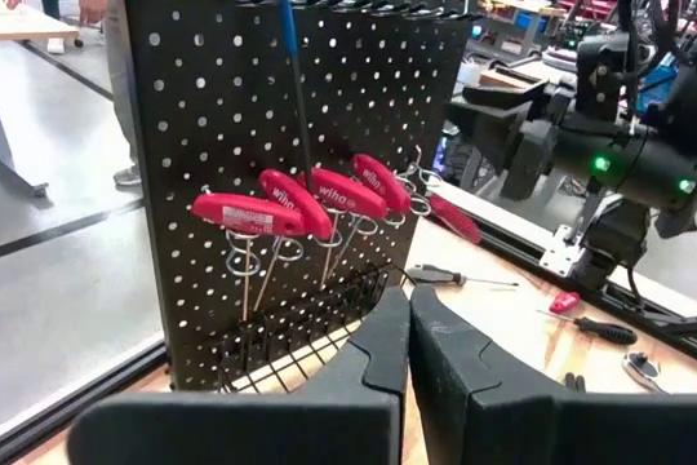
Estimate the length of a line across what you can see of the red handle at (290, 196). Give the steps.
Real span ≈ 6.4 cm
Edge pixels: (263, 172), (331, 232)
Span in pixels = sqrt((331 - 263)^2 + (232 - 172)^2) = 91 px
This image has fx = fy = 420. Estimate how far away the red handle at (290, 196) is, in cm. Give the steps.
Distance = focal length * real span / span in pixels = 420 * 6.4 / 91 = 29.5 cm
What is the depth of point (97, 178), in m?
2.15
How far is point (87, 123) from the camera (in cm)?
259.0
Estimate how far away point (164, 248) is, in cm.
29.0
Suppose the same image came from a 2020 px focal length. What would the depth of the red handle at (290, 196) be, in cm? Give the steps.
Distance = focal length * real span / span in pixels = 2020 * 6.4 / 91 = 142.1 cm
